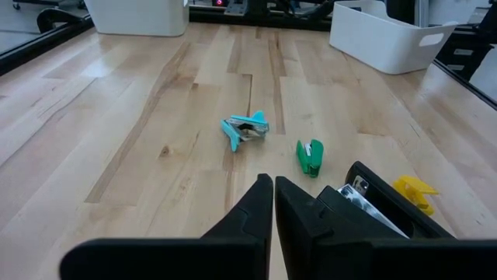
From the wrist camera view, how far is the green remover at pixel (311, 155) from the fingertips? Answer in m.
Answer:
0.121
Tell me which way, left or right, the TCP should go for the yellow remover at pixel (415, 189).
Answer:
right
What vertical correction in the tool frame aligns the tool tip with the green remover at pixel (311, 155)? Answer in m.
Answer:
down 0.032
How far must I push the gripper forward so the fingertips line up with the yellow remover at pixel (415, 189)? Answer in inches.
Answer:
3.1
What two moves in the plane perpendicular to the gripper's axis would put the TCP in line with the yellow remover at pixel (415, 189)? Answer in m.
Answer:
right 0.122 / down 0.049
